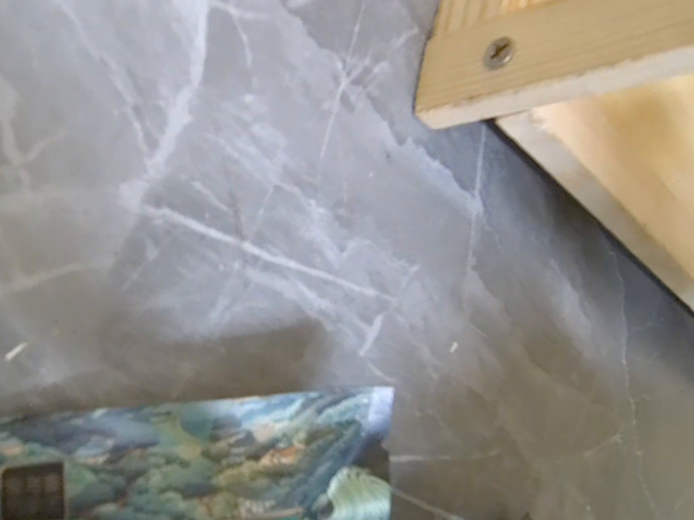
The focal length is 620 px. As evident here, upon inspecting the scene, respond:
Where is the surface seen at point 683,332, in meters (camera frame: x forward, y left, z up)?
(0.303, -0.133, -0.030)

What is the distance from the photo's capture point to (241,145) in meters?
0.120

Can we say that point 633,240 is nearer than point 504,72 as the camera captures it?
No

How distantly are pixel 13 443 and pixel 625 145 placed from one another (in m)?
0.170

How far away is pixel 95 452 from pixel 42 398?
0.012 m

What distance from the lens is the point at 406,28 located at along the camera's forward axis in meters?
0.161

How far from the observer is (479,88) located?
0.498 feet

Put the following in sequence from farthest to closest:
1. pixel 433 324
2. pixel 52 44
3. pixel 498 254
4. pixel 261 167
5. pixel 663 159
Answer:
pixel 663 159 > pixel 498 254 > pixel 433 324 > pixel 261 167 > pixel 52 44

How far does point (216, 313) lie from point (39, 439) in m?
0.040

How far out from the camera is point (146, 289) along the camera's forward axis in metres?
0.103

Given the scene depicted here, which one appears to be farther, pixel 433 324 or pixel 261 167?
pixel 433 324

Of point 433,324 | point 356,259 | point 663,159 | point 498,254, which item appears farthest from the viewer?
point 663,159

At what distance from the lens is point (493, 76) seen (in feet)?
0.496

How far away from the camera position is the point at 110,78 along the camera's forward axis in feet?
0.324

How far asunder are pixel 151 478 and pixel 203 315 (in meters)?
0.029

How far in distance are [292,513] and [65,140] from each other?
7.8 centimetres

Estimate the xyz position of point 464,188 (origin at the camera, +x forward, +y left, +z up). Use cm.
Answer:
(17.9, -2.8, 1.7)

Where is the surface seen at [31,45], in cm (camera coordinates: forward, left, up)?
(8.8, 4.9, 3.1)

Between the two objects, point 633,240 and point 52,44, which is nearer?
point 52,44

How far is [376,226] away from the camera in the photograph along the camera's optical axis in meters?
0.151

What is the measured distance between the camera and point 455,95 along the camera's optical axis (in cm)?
15.5

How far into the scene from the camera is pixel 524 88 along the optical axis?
14.6cm

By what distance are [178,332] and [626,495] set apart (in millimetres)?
208
